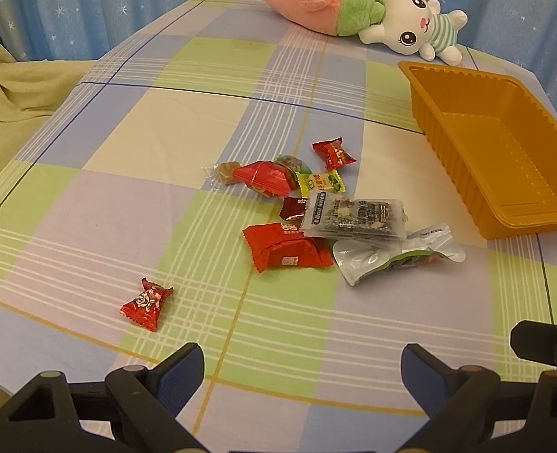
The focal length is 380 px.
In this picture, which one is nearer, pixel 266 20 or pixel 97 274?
pixel 97 274

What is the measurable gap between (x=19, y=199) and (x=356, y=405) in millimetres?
394

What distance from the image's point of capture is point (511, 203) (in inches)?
15.20

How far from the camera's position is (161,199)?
0.360 metres

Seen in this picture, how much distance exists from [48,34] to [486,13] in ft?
4.094

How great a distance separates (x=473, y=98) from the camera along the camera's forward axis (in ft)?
1.561

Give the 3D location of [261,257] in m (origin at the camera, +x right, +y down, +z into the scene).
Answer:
(-0.014, 0.025, 0.305)

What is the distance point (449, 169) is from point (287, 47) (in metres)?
0.345

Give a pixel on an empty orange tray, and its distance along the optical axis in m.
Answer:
[547,219], 0.291 m

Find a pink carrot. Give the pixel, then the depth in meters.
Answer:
(363, 15), 0.561 meters

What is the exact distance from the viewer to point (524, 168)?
0.430 m

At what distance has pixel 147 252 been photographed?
322mm

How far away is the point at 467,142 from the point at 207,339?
399 millimetres

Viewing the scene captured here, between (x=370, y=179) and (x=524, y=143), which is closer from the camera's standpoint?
(x=370, y=179)

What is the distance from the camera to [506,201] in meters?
0.389

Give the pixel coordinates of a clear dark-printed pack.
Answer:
[353, 216]

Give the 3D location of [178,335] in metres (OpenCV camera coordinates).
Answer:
(-0.077, 0.081, 0.276)

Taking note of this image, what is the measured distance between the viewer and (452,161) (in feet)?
1.249

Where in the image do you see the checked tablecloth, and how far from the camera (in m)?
(261, 331), 0.282 m

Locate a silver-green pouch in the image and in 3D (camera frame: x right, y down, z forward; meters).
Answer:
(396, 257), at (0.095, 0.024, 0.298)

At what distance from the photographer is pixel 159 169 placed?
38.8 cm

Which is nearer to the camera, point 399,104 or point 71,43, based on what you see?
point 399,104
